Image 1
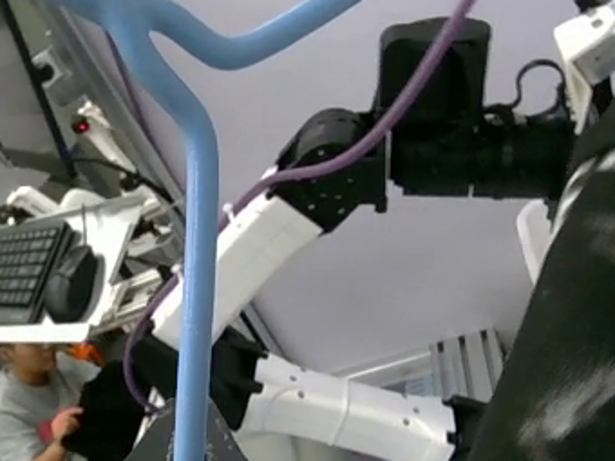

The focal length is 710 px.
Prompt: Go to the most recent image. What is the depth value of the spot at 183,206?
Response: 35.5 inches.

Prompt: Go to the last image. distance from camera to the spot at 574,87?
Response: 19.4 inches.

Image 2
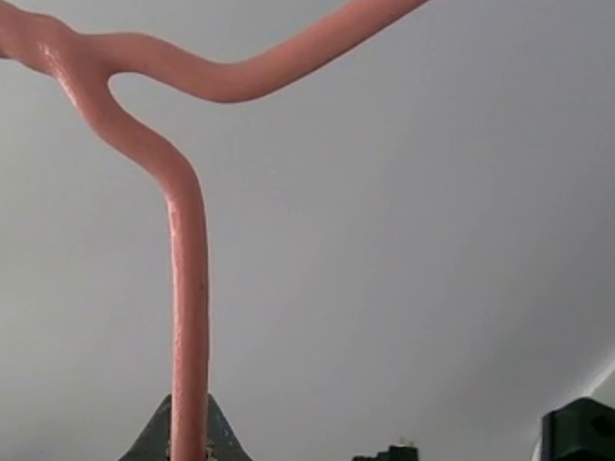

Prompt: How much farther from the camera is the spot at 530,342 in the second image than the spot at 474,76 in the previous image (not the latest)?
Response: 7.4 inches.

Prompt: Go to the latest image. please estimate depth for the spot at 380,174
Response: 24.7 inches.

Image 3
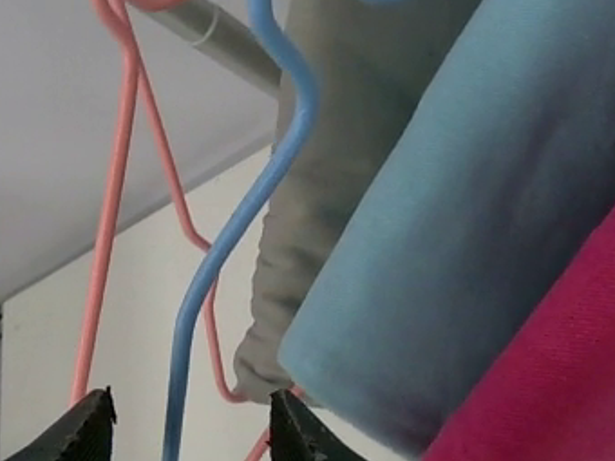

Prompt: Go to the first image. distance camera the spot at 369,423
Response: 26.1 inches.

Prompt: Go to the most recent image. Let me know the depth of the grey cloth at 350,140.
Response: 12.4 inches.

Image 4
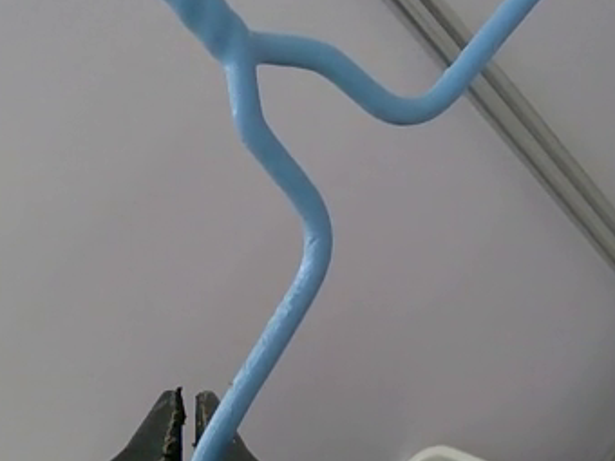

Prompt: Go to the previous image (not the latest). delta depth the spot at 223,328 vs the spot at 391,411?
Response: 16.0 inches.

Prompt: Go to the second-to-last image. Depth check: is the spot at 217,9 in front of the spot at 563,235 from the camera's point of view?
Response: No.

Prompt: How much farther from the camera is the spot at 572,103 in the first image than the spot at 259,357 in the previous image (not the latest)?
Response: 7.1 inches.

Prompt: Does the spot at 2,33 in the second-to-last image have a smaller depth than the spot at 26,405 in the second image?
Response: Yes.

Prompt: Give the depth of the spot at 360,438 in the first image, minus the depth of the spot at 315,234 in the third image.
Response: 14.0 inches.

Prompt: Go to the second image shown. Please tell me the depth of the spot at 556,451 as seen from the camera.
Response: 9.1 inches.

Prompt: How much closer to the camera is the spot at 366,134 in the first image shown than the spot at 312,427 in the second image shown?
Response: 7.1 inches.

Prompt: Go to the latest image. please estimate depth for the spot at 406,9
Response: 28.7 inches.

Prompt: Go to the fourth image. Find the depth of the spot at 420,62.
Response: 29.6 inches.

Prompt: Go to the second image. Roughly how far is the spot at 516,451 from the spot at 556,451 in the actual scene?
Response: 20.3 inches.

